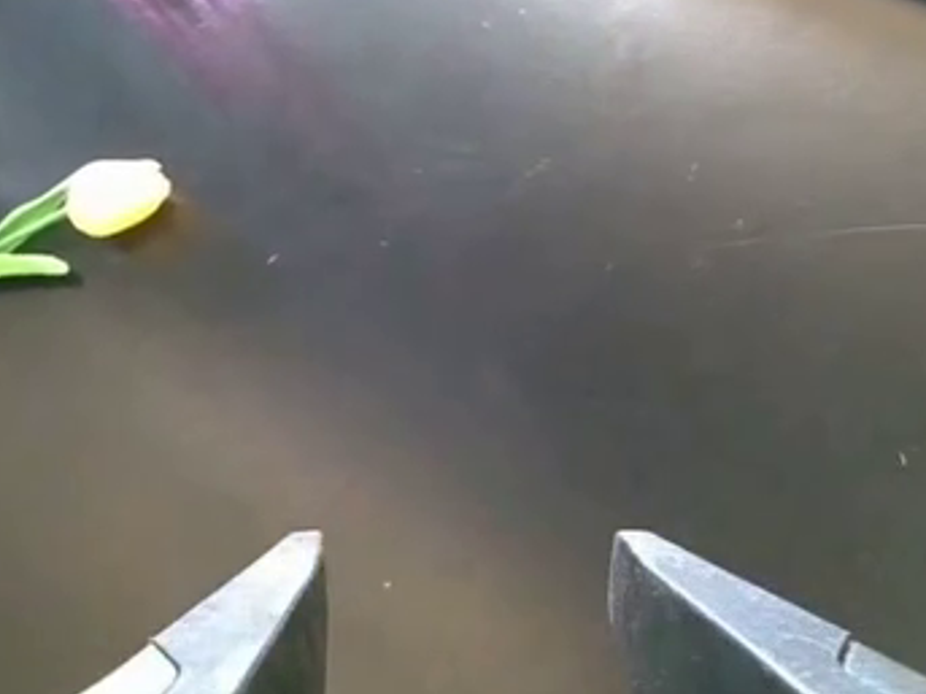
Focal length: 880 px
What distance along the pointing axis separates the jaws from the yellow tulip in centimetres? Reply in plain English.
Answer: The remaining forward travel before the fingers are even with the yellow tulip is 34.2 cm.
Is the yellow tulip sitting left or right of the fingertips? Reply in plain English.
Answer: In the photo, the yellow tulip is found to the left of the gripper.
up or down in the cam view to aim at the yellow tulip
Reply in plain English.
Answer: In this camera frame, the fingers aim at the yellow tulip once they move up.
